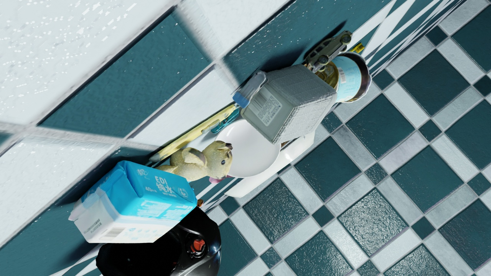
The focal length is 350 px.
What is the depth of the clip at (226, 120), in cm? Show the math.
Opposite edges: (212, 133), (239, 110)
True span ≈ 5.6 cm
Span in the image = √((239 - 212)² + (133 - 110)²) = 35 px
Distance from the camera = focal length × true span / span in the image = 350 × 5.6 / 35 = 56.0 cm
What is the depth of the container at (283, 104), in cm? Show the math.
Opposite edges: (313, 73), (264, 137)
True span ≈ 12.4 cm
Span in the image = √((313 - 264)² + (137 - 73)²) = 81 px
Distance from the camera = focal length × true span / span in the image = 350 × 12.4 / 81 = 53.6 cm
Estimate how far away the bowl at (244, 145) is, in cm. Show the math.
Opposite edges: (218, 133), (267, 168)
True span ≈ 10.6 cm
Span in the image = √((267 - 218)² + (168 - 133)²) = 60 px
Distance from the camera = focal length × true span / span in the image = 350 × 10.6 / 60 = 61.8 cm
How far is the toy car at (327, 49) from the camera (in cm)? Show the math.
Opposite edges: (305, 66), (351, 32)
True span ≈ 9.5 cm
Span in the image = √((351 - 305)² + (66 - 32)²) = 57 px
Distance from the camera = focal length × true span / span in the image = 350 × 9.5 / 57 = 58.3 cm
